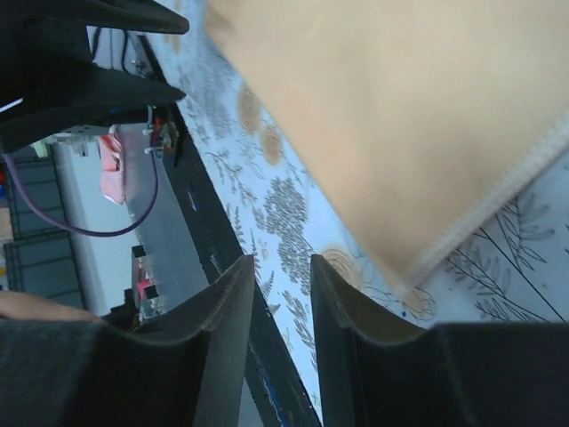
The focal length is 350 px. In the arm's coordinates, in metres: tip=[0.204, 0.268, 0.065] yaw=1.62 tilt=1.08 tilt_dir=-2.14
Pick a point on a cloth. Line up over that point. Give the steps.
Cloth: pixel (421, 106)
Where the gripper would land: (373, 235)
Gap right in the image ≈ 0.019 m
Gap up in the image ≈ 0.063 m
Image right, in the arm's axes = (cos(yaw), sin(yaw)) = (cos(1.62), sin(1.62)) = (-0.049, 0.999)
Image up, in the arm's axes = (-sin(yaw), cos(yaw)) = (-0.999, -0.049)
Move = gap right × image right + gap up × image up = 0.019 × (-0.049, 0.999) + 0.063 × (-0.999, -0.049) = (-0.064, 0.016) m
Target = tip + move = (0.204, 0.268) + (-0.064, 0.016) = (0.140, 0.284) m
Distance to move = √((-0.064)² + 0.016²) = 0.066 m
Lined up before the move (within 0.02 m)? 0.066 ≥ 0.02, so no
